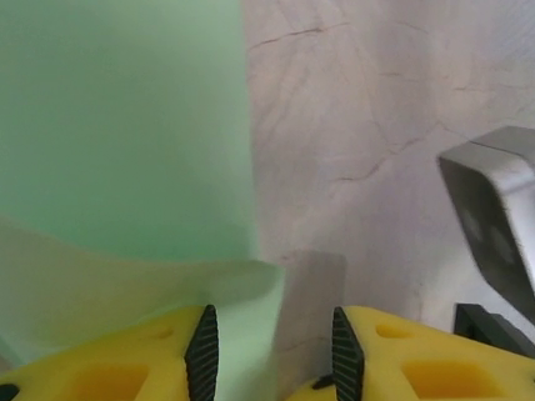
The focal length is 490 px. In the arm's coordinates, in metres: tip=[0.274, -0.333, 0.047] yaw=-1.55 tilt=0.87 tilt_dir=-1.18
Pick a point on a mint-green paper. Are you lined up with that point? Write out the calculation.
Mint-green paper: pixel (65, 179)
Spot straight below the gripper: (184, 289)
Offset right in the picture: about -0.025 m
Offset up in the picture: about 0.030 m
Picture right, in the arm's axes = (cos(yaw), sin(yaw)) = (cos(-1.55), sin(-1.55)) = (0.021, -1.000)
Picture up, in the arm's axes = (-sin(yaw), cos(yaw)) = (1.000, 0.021)
Move = offset right * picture right + offset up * picture up = -0.025 * (0.021, -1.000) + 0.030 * (1.000, 0.021) = (0.029, 0.026) m
New position = tip + move = (0.274, -0.333) + (0.029, 0.026) = (0.303, -0.307) m
Distance to move = sqrt(0.029^2 + 0.026^2) = 0.039 m
Lined up (within 0.02 m)? 0.039 >= 0.02, so no
